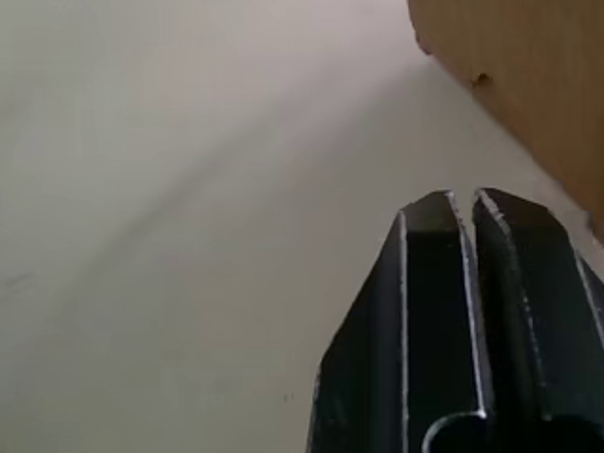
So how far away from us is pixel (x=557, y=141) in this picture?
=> approximately 12.9 centimeters
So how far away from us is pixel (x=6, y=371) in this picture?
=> approximately 16.7 centimeters
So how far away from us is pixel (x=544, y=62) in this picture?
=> approximately 12.2 centimeters
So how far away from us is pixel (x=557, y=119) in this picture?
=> approximately 12.5 centimeters
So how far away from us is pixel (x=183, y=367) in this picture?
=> approximately 14.9 centimeters
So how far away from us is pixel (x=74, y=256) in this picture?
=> approximately 17.8 centimeters
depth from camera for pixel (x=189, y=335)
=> approximately 15.3 centimeters
